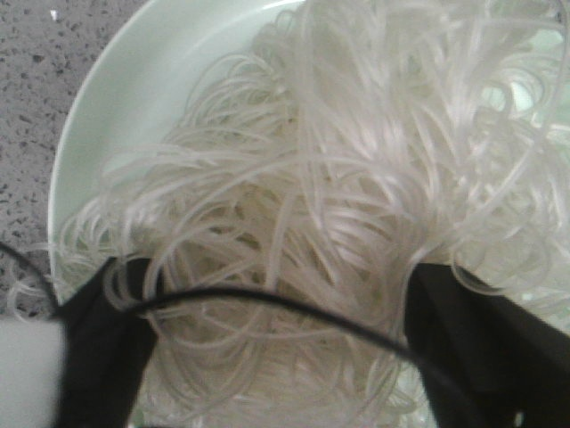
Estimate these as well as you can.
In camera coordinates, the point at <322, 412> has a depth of 12 cm.
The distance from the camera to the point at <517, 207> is 13 cm.
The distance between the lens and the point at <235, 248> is 11 cm.
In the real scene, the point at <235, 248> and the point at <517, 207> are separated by 8 cm, point to point.
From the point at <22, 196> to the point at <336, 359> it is 11 cm.
